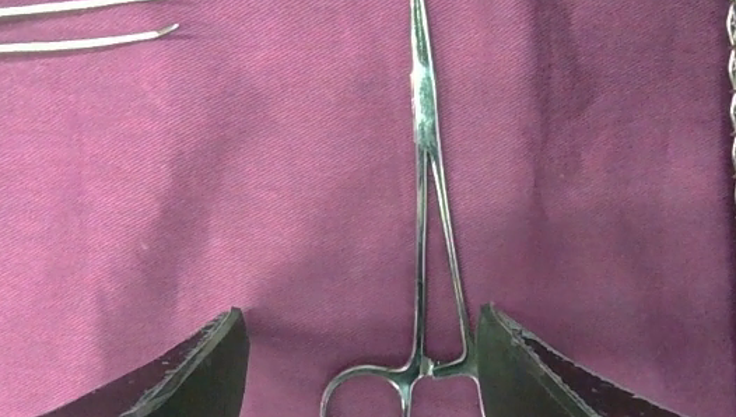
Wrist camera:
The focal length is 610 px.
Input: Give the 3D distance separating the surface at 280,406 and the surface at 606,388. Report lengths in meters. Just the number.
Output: 0.091
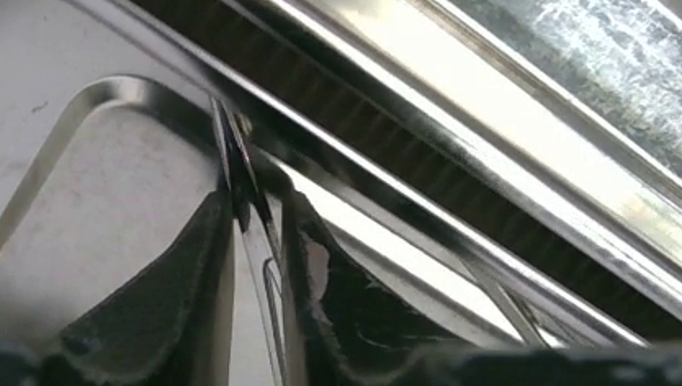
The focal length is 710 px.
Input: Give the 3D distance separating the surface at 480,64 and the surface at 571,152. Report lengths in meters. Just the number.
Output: 0.026
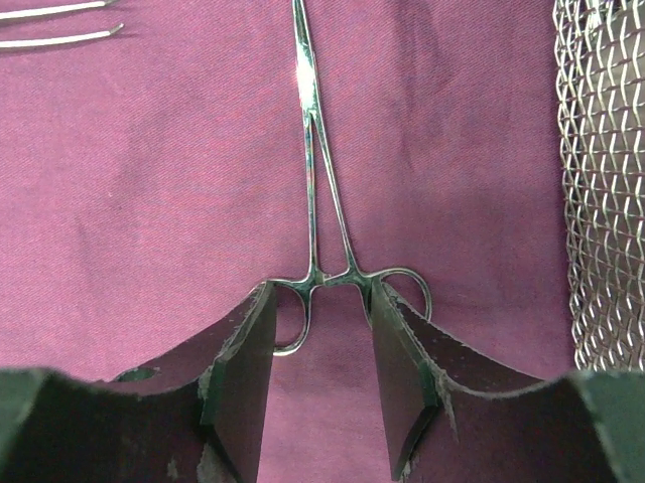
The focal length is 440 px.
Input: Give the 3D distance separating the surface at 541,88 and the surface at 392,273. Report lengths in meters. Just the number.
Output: 0.077
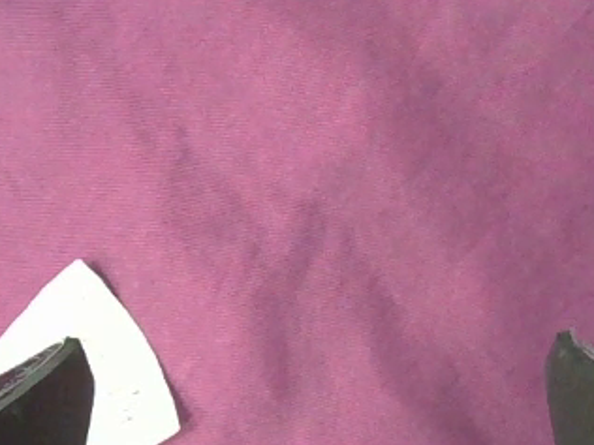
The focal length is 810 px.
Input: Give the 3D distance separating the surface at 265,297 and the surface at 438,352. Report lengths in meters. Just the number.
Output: 0.050
